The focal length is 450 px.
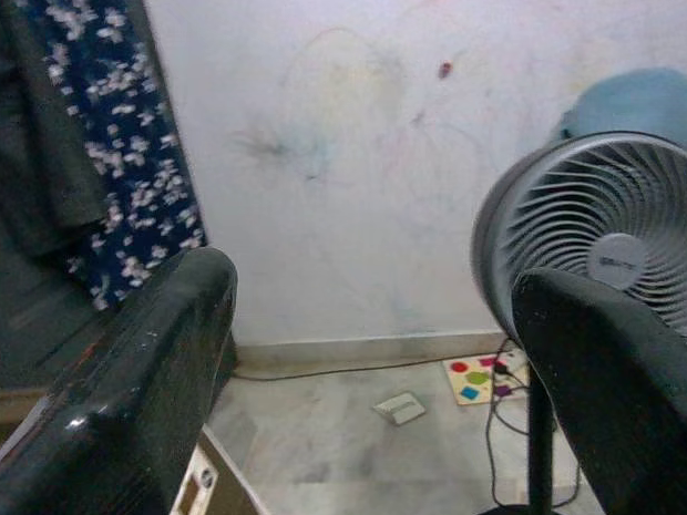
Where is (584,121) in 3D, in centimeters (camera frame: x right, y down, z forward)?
(55.0, -31.1, 101.6)

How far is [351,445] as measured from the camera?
108.6 cm

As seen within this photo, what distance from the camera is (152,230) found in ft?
3.26

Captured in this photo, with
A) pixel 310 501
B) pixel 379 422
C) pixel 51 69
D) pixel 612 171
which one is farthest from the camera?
pixel 379 422

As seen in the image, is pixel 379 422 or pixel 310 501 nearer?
pixel 310 501

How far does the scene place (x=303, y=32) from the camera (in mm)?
1084

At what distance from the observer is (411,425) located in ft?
3.67

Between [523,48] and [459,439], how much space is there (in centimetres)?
93.3

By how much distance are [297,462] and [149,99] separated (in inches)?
34.73

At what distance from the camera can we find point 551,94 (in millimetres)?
1073

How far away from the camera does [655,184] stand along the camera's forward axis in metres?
0.44

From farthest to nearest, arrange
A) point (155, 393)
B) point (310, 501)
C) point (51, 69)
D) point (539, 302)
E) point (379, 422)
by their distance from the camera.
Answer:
point (379, 422)
point (310, 501)
point (51, 69)
point (539, 302)
point (155, 393)

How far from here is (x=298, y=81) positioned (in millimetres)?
1132

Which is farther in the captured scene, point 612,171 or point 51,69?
point 51,69

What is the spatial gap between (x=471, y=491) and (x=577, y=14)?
107.1 cm

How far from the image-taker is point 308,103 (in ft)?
3.77

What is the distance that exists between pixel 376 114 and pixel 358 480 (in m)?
0.87

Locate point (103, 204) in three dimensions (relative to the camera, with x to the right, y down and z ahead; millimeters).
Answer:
(-401, -89, 756)

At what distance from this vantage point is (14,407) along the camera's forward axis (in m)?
0.32

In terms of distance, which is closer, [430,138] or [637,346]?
[637,346]

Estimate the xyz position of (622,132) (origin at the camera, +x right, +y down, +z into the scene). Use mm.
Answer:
(279, -125, 445)

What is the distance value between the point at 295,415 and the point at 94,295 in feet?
2.00

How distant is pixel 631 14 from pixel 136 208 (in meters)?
1.17
